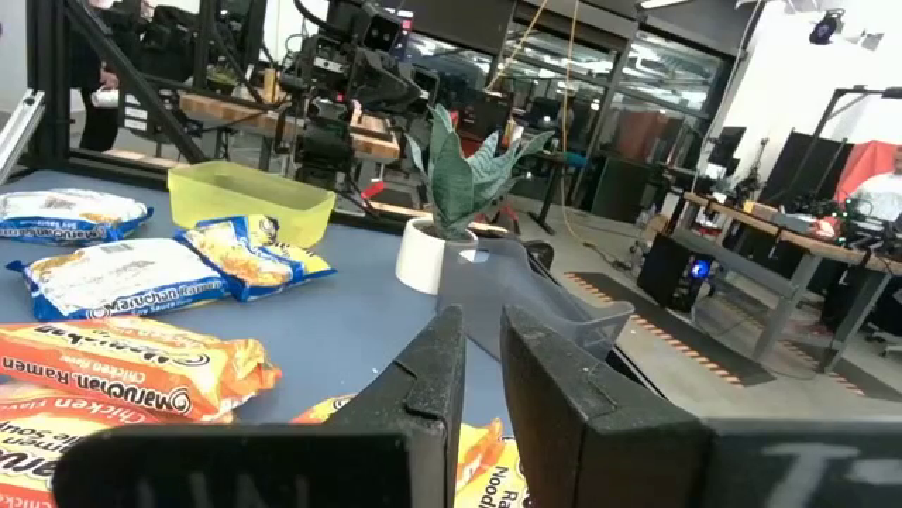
Q: Should the end effector go left or right so it's aligned with the orange Maruchan packet @ [133, 361]?
A: left
Q: Would moving the gripper 50 millimetres in its pointing direction leave it still before the orange-yellow packet @ [489, 481]? (yes/no)
A: yes
Q: What's the along-axis gap between the gripper tips and the orange Maruchan packet @ [133, 361]? A rough figure will do. Write numbers in words.
A: one hundred twenty-four millimetres
Q: Up or down, and how much, to bring the fingers in line with the orange Maruchan packet @ [133, 361] in the wrist camera picture? A rough figure will do. Write numbers in words.
A: down by ninety-three millimetres
